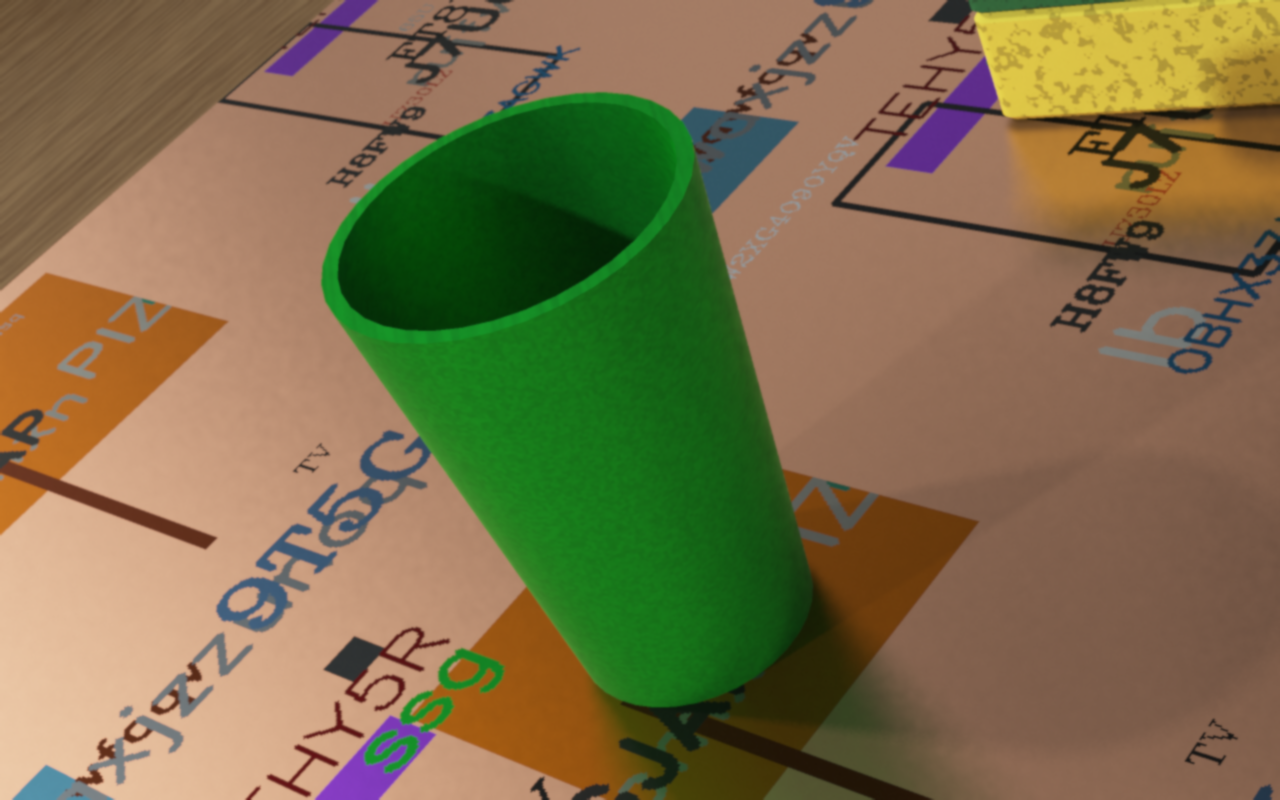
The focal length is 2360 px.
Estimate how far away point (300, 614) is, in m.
0.49
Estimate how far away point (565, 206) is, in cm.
42.6
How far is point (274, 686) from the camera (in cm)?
47.7
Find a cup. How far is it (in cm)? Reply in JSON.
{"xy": [586, 384], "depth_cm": 37.7}
